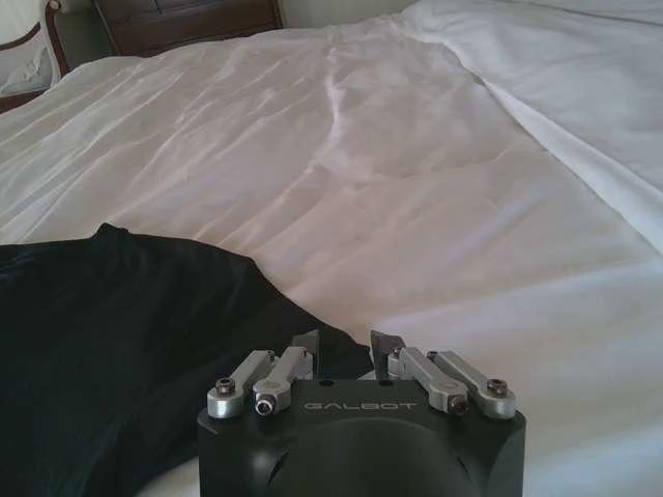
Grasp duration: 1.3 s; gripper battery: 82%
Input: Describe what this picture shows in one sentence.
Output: A robot gripper is held over a bed with white bedding, next to a dark piece of fabric lying on the left, with wooden furniture in the background.
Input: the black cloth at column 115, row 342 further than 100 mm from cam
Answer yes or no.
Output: Yes
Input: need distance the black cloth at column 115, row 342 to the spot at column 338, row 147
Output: 337 mm
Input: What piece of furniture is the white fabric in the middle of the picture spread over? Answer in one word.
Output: Bed
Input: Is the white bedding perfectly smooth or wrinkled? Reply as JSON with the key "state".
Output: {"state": "wrinkled"}
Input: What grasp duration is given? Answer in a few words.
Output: 1.3 s
